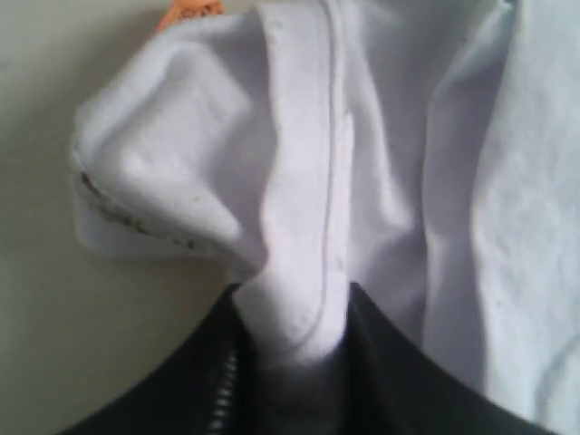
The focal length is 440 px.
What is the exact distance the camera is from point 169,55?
123mm

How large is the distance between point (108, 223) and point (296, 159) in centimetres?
5.3

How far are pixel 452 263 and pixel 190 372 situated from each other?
0.086 m

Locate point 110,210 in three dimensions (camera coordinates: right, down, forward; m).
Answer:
(-0.045, 0.003, 0.114)

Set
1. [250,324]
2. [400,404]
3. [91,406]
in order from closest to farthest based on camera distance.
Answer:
[400,404]
[250,324]
[91,406]

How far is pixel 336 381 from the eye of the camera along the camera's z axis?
0.311ft

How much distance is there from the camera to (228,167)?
0.115m

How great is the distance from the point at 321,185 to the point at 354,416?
5.2cm

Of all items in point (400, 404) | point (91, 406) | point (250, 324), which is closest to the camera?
point (400, 404)

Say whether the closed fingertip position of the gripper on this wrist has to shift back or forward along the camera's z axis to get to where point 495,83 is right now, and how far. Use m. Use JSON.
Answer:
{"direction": "forward", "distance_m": 0.025}

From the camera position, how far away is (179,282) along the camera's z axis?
0.403 ft

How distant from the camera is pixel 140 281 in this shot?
0.399ft

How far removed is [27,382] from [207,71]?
0.093 metres

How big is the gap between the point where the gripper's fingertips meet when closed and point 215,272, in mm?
25

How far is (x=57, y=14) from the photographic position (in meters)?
0.129

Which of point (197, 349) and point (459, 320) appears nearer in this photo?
point (197, 349)

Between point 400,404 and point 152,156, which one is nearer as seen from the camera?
point 400,404

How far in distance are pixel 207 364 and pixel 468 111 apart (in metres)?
0.113

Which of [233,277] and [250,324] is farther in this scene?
[233,277]

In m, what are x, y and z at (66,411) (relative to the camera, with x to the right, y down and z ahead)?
(-0.056, 0.054, 0.114)

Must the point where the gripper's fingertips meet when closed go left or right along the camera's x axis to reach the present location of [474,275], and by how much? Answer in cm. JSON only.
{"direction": "right", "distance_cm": 5.2}

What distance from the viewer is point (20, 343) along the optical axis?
0.115 meters

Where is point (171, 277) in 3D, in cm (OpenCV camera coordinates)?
(-3.2, 2.2, 12.3)

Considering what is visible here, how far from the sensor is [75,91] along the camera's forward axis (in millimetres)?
127

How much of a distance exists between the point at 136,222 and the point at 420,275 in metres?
0.082

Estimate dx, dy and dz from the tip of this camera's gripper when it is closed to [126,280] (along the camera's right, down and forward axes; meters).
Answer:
(-0.045, -0.009, 0.001)

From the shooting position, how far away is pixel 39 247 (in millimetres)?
119
